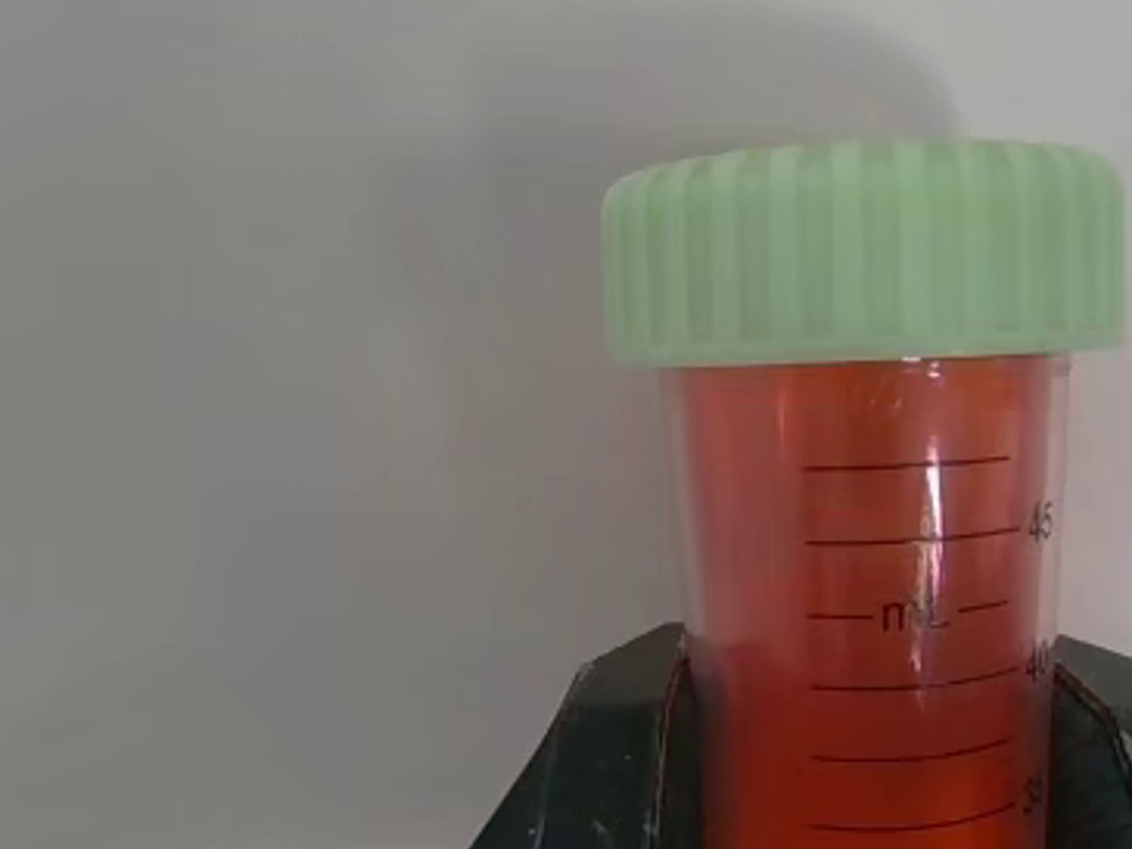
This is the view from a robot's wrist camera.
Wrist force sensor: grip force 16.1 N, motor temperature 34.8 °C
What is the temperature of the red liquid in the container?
The photo doesn't show the liquid's temperature, so I can't tell.

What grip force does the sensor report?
The sensor reports a grip force of 16.1 N.

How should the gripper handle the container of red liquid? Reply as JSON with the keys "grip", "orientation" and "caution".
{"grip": "hold the clear body firmly but gently from both sides", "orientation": "keep it upright", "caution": "avoid squeezing hard or knocking the lid, as the liquid could spill"}

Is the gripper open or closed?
The gripper is closed around the container, with a dark finger on each side of it.

Before I go further, how long is the ribbed cap located at 869,250 (cm)? Round it.
3 centimeters, roughly.

